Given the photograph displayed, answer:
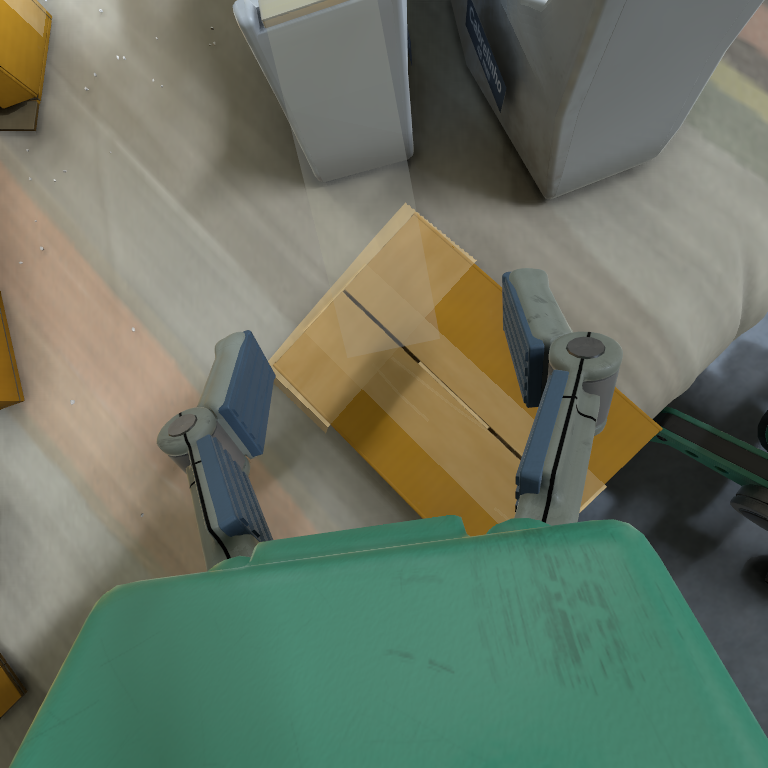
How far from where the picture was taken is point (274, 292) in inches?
10.20

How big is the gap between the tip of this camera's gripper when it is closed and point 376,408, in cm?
6.5

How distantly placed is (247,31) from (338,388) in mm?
161

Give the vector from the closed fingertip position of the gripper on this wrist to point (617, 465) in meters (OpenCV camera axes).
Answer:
(0.111, 0.053, 0.042)

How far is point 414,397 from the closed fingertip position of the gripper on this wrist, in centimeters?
6.2

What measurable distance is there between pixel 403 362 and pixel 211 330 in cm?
16.1

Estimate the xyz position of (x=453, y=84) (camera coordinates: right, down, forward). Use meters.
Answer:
(0.048, -0.206, 0.248)

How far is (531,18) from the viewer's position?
158mm

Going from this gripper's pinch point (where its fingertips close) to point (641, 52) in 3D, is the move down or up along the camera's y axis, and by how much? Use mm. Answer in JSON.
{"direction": "up", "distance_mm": 127}

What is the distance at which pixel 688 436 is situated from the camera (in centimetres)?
47.5

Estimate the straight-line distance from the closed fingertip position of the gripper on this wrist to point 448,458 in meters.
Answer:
0.08

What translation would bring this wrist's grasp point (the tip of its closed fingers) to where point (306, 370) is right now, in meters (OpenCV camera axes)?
(-0.039, 0.008, 0.064)

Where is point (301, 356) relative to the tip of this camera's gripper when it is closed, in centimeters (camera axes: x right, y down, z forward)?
(-4.1, 0.1, 6.4)

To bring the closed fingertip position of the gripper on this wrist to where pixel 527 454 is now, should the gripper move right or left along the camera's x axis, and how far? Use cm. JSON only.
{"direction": "right", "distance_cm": 2.8}

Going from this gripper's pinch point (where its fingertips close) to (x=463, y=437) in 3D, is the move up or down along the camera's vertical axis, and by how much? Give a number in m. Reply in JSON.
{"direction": "down", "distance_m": 0.042}

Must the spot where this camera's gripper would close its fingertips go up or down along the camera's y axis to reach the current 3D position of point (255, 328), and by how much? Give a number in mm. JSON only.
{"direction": "up", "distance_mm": 25}

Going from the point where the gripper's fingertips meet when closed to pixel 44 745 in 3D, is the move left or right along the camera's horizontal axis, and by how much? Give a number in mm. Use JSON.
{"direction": "left", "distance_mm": 33}

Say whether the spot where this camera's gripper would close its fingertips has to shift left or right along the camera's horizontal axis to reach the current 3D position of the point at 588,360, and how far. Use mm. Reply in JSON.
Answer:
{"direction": "right", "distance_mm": 47}

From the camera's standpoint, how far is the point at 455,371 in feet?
0.59

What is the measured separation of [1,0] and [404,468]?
17.15 inches
